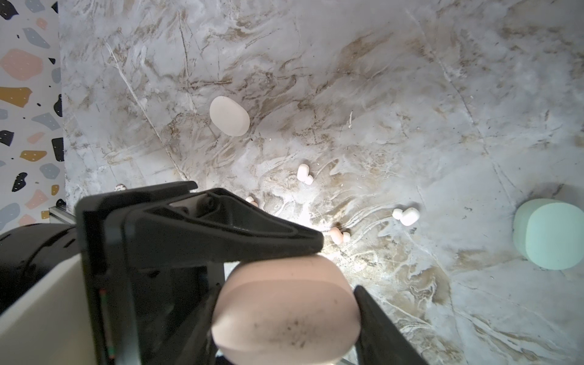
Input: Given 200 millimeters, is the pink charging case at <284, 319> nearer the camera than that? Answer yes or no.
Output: Yes
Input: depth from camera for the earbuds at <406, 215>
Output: 233 millimeters
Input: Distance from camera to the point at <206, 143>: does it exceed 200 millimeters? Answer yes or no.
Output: Yes
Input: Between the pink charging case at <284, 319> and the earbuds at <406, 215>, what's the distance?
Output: 209 millimeters
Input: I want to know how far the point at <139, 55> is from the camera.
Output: 357 millimeters
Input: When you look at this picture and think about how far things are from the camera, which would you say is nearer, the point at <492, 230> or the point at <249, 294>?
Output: The point at <249, 294>
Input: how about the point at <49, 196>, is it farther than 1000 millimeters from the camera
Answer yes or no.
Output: No
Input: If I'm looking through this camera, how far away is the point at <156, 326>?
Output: 93 millimeters
